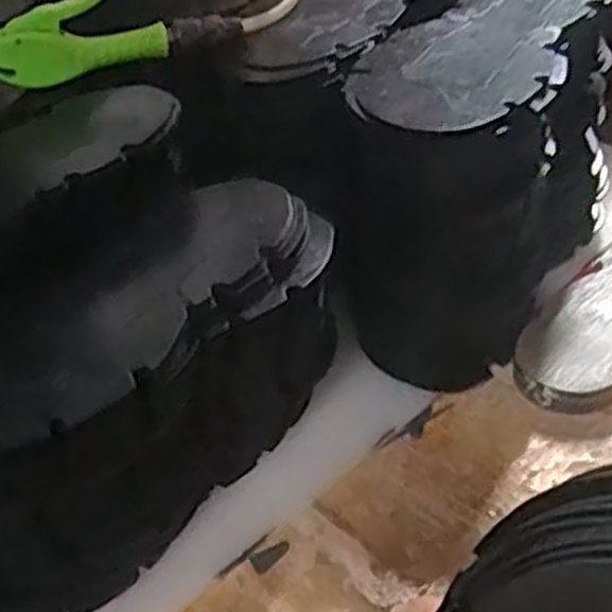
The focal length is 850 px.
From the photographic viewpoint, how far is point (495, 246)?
540 millimetres

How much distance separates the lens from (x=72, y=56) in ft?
1.836

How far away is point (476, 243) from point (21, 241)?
0.275 meters

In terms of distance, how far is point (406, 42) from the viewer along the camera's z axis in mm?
577

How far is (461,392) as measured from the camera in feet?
1.974

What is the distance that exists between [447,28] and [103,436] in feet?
1.214

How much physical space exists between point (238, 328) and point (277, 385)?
7.4 cm

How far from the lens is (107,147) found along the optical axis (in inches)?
19.41

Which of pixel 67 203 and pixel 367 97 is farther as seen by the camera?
pixel 367 97

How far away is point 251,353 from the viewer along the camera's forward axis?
1.572 ft

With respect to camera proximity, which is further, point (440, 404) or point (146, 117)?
point (440, 404)

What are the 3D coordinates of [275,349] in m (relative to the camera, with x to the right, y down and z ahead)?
(-0.018, 0.025, 0.496)

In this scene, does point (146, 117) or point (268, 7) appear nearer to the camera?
point (146, 117)

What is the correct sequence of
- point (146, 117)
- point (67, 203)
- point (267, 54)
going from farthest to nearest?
point (267, 54) > point (146, 117) > point (67, 203)

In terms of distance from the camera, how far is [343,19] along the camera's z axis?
2.026 feet

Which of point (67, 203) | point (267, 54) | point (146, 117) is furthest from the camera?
point (267, 54)

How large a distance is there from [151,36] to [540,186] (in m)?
0.276

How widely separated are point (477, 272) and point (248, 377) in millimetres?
165

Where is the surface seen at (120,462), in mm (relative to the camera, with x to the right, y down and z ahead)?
(-91, 77, 412)

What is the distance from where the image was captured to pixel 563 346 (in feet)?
1.984

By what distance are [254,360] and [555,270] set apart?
11.93 inches

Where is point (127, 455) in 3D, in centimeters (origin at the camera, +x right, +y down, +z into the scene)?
(-8.8, 7.4, 41.3)

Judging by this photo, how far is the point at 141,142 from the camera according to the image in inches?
19.69
